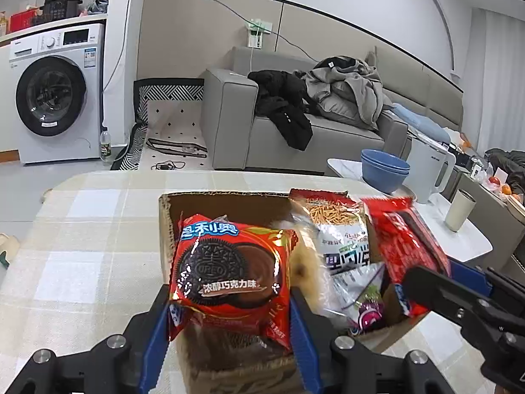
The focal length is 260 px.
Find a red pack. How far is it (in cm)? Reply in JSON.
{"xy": [229, 282], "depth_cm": 10.6}
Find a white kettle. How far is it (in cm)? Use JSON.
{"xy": [428, 157], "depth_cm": 77.9}
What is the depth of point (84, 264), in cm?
30.0
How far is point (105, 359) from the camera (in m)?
0.07
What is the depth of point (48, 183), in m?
1.39
